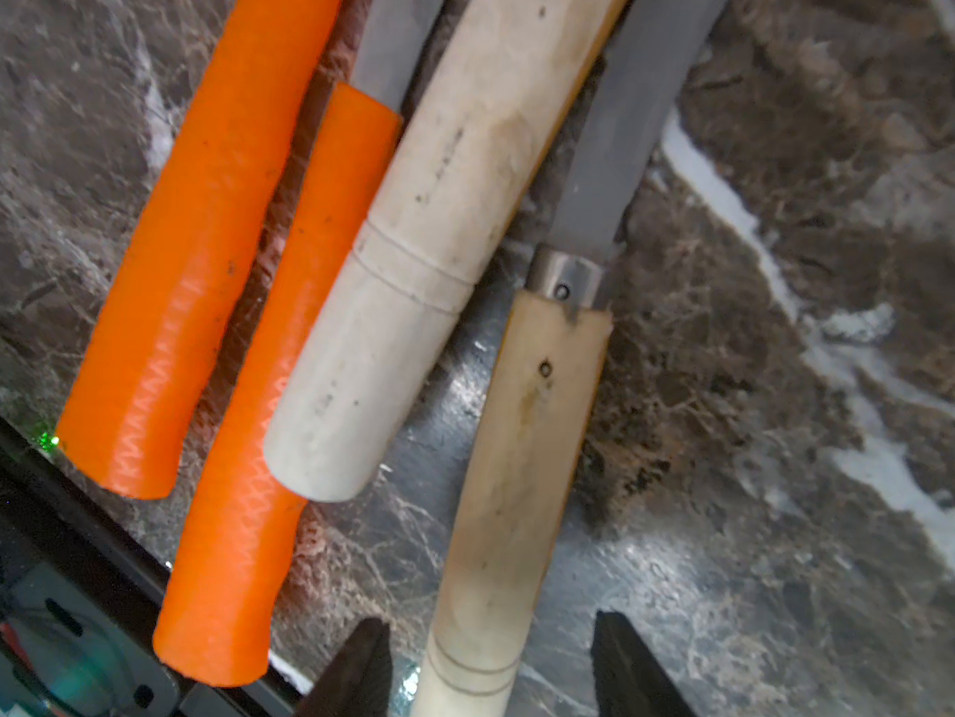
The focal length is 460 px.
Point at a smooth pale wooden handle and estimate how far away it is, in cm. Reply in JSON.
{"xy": [556, 339], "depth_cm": 8.6}
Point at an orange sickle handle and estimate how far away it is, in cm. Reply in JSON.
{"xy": [234, 555], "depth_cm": 11.6}
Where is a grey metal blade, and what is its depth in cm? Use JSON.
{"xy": [680, 1], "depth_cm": 8.5}
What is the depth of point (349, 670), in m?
0.08
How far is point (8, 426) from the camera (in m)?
0.15
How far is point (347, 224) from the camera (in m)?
0.10
